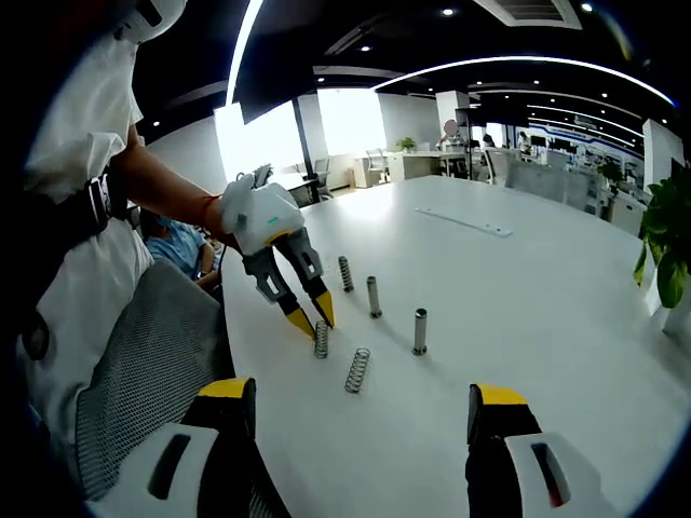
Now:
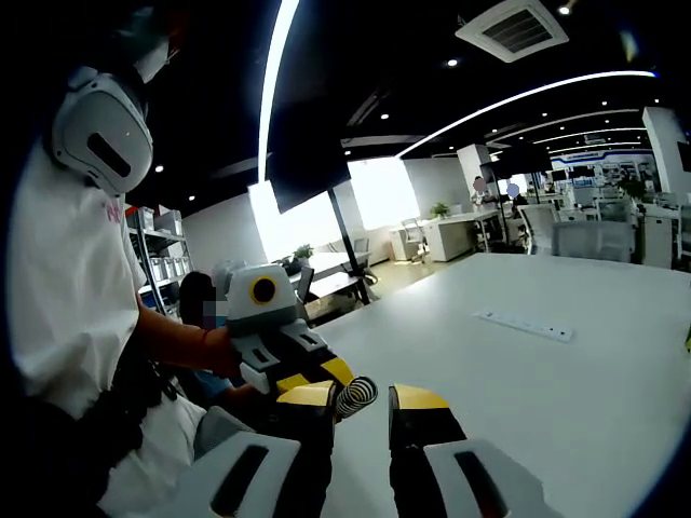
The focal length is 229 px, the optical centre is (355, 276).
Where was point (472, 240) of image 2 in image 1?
hidden
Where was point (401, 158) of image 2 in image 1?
[375, 91]
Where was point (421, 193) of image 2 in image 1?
[391, 127]
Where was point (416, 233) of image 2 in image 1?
[379, 162]
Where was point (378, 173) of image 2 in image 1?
[350, 102]
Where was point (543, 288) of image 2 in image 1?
[489, 203]
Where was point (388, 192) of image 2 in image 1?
[357, 121]
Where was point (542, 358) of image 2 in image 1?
[477, 242]
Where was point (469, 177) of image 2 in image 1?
[443, 120]
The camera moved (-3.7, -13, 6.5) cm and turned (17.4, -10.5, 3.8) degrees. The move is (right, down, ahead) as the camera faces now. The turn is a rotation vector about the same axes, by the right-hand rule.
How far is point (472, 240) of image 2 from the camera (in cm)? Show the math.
In image 1: hidden, so can't triangulate
Depth by eye ≈ 406.7 cm
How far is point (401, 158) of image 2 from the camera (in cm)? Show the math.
In image 1: (375, 91)
Lens distortion: too large to triangulate
Depth by eye ≈ 511.7 cm
